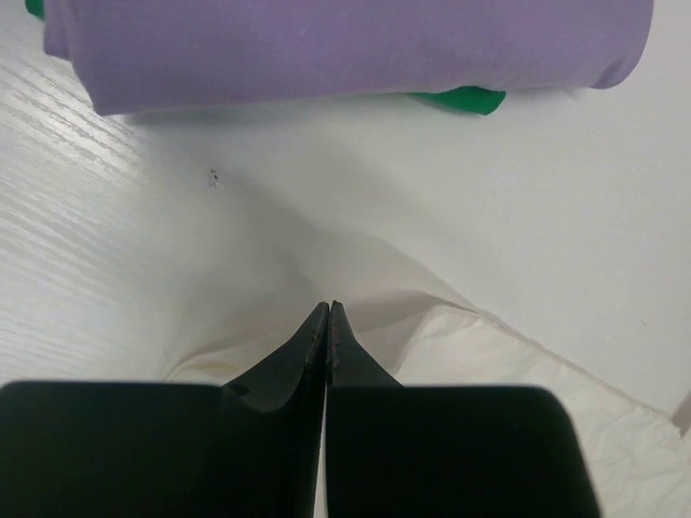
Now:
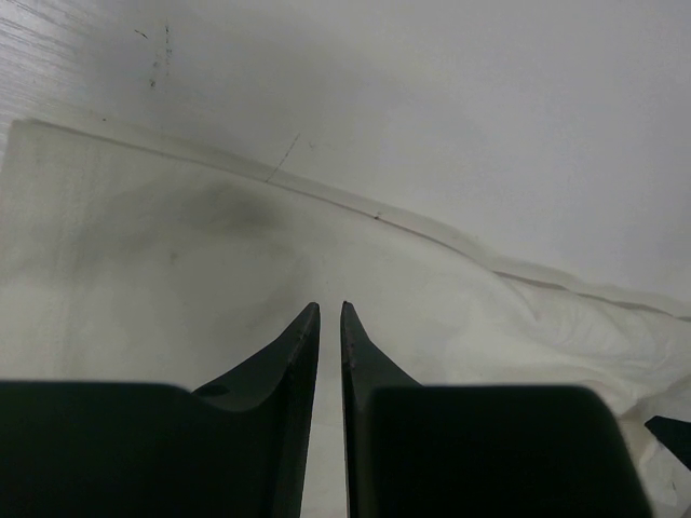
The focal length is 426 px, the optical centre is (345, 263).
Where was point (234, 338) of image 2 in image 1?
out of view
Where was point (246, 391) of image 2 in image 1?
on the gripper
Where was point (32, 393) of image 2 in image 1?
on the gripper
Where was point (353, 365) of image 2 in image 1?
on the gripper
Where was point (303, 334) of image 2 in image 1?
on the gripper
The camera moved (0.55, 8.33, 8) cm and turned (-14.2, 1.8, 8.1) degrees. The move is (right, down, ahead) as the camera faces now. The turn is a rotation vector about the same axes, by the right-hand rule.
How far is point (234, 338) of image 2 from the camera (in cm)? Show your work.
Same point in image 1: out of view, so can't triangulate
Estimated depth: about 18.7 cm
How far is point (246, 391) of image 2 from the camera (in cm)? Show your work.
Same point in image 1: it moves with the camera, so can't triangulate
Estimated depth: about 7.4 cm
